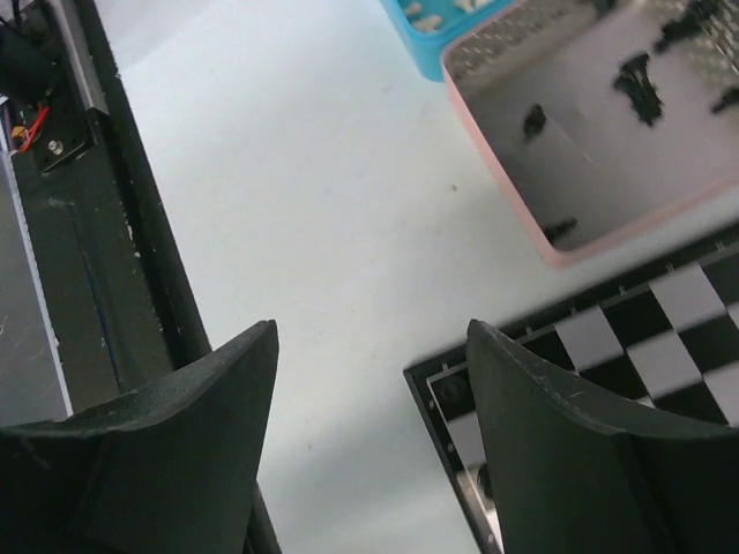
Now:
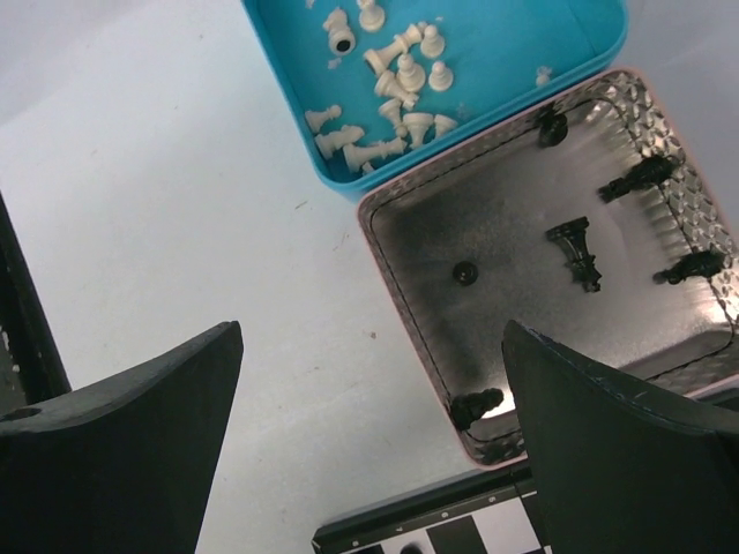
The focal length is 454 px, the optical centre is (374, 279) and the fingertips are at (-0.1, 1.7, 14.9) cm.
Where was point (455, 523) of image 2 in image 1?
[539, 337]
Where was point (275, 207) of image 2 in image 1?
[364, 92]
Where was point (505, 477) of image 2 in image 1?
[584, 291]
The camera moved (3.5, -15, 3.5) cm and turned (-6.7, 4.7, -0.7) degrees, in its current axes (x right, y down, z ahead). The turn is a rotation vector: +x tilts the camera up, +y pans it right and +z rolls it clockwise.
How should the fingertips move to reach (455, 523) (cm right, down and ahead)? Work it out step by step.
Match in image 1: (539, 337)
Lens distortion: small
Without the rotation = (539, 337) rotated by (6.7, -4.7, 0.7) degrees = (496, 284)
Parallax in y = 284 - 523 = -239 px
Pixels from centre = 284 - 279 = 5 px
Depth = (focal length * move down - pixels from centre * move ahead) / parallax = (454 * (-15) - 5 * 3.5) / (-239) = (-6810 - 17.5) / (-239) = -6827.5 / (-239) = 28.6 cm
Right of the camera ~ 5.2 cm
Down from the camera ~ 15.5 cm
Offset = (right, down, depth) - fingertips = (5.2, 15.5, 28.6) - (-0.1, 1.7, 14.9) = (5.3, 13.8, 13.7) cm
Is that point where the fingertips would close? no
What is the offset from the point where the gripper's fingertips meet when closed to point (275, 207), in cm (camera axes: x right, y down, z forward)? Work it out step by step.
Match in image 1: (364, 92)
Lens distortion: small
Without the rotation = (364, 92) rotated by (6.7, -4.7, 0.7) degrees = (328, 25)
Parallax in y = 25 - 207 = -182 px
Pixels from centre = 25 - 279 = -254 px
Depth = (focal length * move down - pixels from centre * move ahead) / parallax = (454 * (-15) - (-254) * 3.5) / (-182) = (-6810 - (-889)) / (-182) = -5921 / (-182) = 32.5 cm
Right of the camera = (x - centre x) * depth / focal length = (275 - 374) * 32.5 / 454 = -7.1 cm
Down from the camera = (y - centre y) * depth / focal length = (207 - 279) * 32.5 / 454 = -5.2 cm
Offset = (right, down, depth) - fingertips = (-7.1, -5.2, 32.5) - (-0.1, 1.7, 14.9) = (-7.0, -6.9, 17.6) cm
Is that point where the fingertips would close? no
